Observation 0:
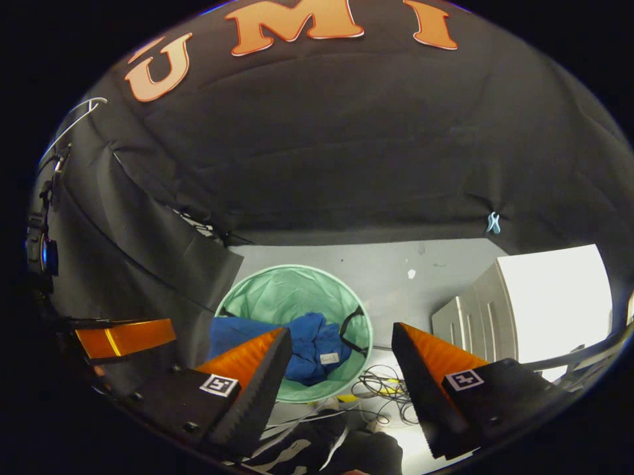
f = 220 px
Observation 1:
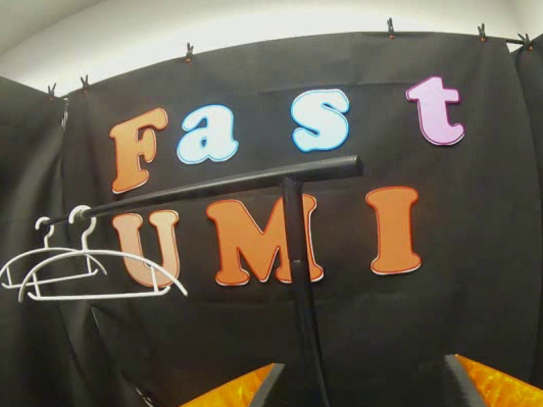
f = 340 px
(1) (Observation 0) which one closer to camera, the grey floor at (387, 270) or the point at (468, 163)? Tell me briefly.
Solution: Looks like the point at (468, 163).
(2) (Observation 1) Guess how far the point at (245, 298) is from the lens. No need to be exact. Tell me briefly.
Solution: Maybe 115 cm.
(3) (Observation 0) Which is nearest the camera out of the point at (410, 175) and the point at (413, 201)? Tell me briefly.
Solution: Going with the point at (410, 175).
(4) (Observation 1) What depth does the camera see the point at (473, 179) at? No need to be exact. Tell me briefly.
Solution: About 98 cm.
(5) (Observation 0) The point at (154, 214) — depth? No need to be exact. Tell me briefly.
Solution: Roughly 75 cm from the viewpoint.
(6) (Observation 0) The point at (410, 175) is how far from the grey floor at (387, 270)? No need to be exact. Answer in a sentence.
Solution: I'd say 54 cm.
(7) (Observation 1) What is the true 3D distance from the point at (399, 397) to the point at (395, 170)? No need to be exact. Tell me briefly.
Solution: Somewhere around 99 cm.
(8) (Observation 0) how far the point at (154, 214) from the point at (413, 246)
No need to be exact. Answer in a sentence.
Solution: I get 132 cm.
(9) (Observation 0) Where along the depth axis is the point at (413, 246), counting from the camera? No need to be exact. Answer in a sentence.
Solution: It's 107 cm away.
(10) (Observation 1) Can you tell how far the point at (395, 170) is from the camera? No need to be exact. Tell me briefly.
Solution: Somewhere near 105 cm.
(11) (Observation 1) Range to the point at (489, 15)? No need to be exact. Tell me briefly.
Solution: Estimated at 115 cm.
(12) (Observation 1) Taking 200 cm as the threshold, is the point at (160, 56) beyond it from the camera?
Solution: no
